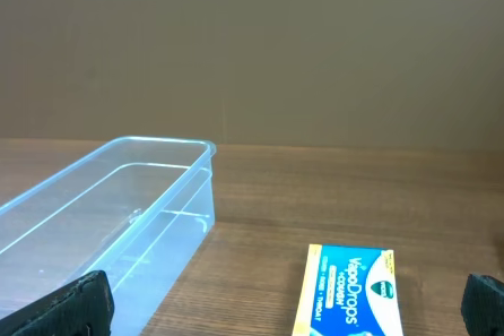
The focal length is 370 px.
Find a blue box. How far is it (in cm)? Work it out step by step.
Pixel: (347, 328)
Edge pixels: (300, 302), (397, 302)
Size in the image = 397 - 300 = 97 px
Physical size: about 7.6 cm
Distance = focal length * physical size / size in the image = 370 * 7.6 / 97 = 29.0 cm
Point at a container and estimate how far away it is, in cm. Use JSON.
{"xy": [115, 217], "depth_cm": 43.2}
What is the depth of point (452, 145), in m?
0.596
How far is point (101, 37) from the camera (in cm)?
58.7
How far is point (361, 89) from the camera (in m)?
0.573
